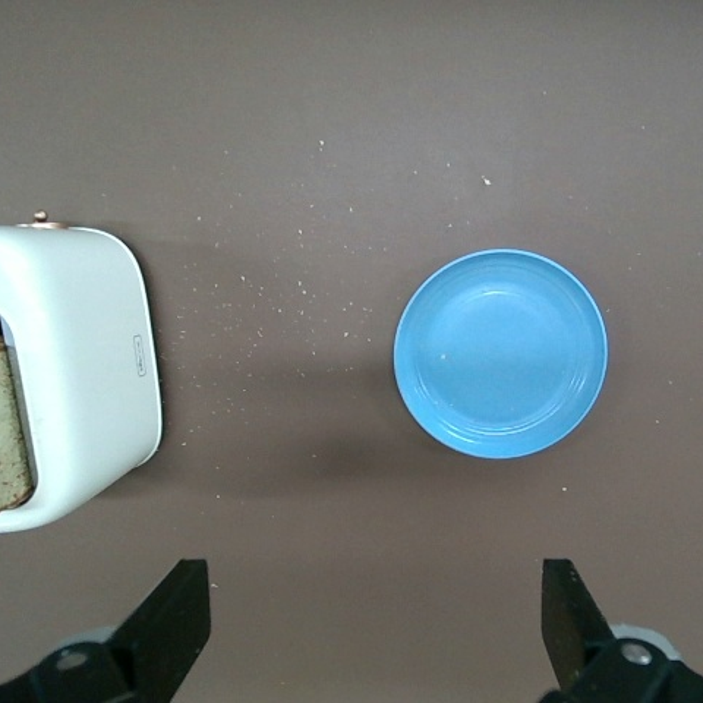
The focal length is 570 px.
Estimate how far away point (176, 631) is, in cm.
12.9
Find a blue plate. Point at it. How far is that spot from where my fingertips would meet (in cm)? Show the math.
Where the fingertips would meet: at (377, 572), depth ≈ 16.4 cm
Blue plate: at (501, 337), depth ≈ 54.2 cm
Ahead = object depth - fingertip depth = 54.2 - 16.4 = 37.8 cm
Right of the fingertips ≈ 9.4 cm
Down from the fingertips ≈ -8.1 cm
Distance = sqrt(ahead^2 + right^2 + down^2) = sqrt(37.8^2 + 9.4^2 + (-8.1)^2) = 39.8 cm
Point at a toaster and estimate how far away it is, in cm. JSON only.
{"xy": [62, 289], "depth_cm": 40.6}
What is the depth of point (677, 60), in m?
0.502
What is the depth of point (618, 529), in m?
0.585
